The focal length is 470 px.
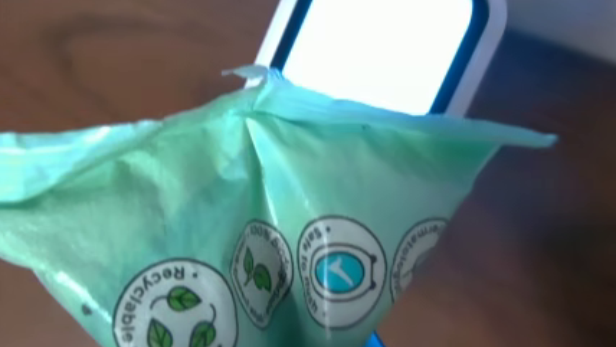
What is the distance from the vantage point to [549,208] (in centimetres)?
26.4

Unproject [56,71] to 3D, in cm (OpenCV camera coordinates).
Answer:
(-15.3, -6.2, 26.6)

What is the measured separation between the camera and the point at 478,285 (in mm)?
253

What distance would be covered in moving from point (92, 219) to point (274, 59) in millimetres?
147

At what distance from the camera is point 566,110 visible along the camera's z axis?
0.28 meters

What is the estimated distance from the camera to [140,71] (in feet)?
0.88

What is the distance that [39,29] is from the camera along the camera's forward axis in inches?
10.69

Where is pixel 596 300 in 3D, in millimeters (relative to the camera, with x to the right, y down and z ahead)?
(144, 64, 255)

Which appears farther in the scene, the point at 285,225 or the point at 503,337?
the point at 503,337

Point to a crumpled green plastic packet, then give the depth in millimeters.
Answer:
[228, 248], 60 millimeters

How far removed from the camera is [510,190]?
0.869 ft

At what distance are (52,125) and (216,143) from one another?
238 millimetres

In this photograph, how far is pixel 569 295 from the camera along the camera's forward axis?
0.25m

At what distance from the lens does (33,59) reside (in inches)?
10.49

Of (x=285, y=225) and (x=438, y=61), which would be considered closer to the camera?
(x=285, y=225)

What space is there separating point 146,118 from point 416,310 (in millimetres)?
181

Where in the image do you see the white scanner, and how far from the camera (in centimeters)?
[386, 32], 18.8 centimeters

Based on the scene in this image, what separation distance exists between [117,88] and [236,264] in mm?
238

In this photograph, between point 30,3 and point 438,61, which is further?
point 30,3
